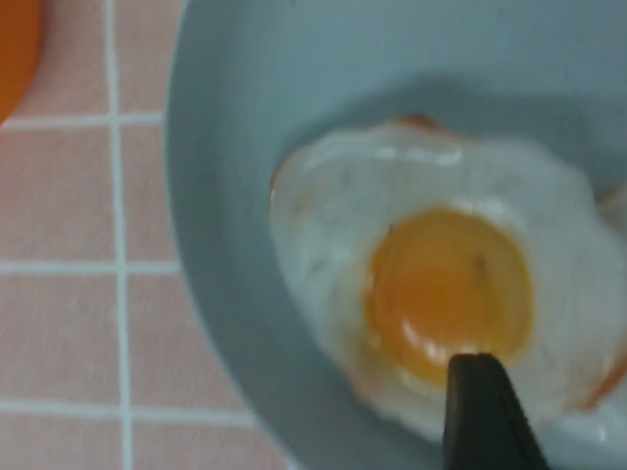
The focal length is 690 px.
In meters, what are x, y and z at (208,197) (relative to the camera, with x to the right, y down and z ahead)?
(-0.026, -0.009, 0.173)

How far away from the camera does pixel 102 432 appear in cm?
19.9

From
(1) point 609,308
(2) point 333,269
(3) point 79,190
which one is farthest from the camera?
(3) point 79,190

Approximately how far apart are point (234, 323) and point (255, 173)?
39 millimetres

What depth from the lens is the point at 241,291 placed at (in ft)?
0.570

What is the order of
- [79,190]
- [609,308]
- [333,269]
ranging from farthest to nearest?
[79,190] → [333,269] → [609,308]

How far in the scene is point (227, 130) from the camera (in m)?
0.175

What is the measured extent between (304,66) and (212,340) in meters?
0.072

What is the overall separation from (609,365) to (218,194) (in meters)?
0.100

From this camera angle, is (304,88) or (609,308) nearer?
(609,308)

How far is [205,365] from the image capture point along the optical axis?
190mm

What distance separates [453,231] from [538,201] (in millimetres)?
21

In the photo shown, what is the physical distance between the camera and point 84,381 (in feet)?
0.656

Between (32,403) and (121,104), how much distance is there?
0.300ft

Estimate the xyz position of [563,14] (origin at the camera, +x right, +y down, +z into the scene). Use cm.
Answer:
(5.7, -5.0, 15.9)

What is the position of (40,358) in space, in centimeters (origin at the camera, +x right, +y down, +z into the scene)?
(-8.0, 3.6, 20.3)

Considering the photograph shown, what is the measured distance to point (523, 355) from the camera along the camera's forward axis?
0.512ft

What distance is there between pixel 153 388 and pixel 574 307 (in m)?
0.114

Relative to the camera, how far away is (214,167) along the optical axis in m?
0.174

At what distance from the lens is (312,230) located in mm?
176

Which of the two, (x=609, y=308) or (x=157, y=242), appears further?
(x=157, y=242)

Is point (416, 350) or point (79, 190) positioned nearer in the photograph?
point (416, 350)

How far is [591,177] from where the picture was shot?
15.8cm
